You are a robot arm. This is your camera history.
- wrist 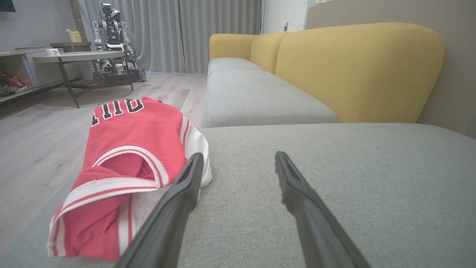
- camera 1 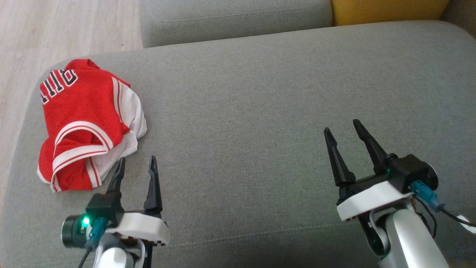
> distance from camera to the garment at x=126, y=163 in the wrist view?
About 0.22 m
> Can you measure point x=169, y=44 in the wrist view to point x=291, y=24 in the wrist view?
About 2.39 m
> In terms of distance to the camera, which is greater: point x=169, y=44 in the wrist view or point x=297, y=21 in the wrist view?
Point x=169, y=44 in the wrist view
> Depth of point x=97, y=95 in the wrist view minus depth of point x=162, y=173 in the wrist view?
About 1.82 m
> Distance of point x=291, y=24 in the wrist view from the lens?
About 2.04 m
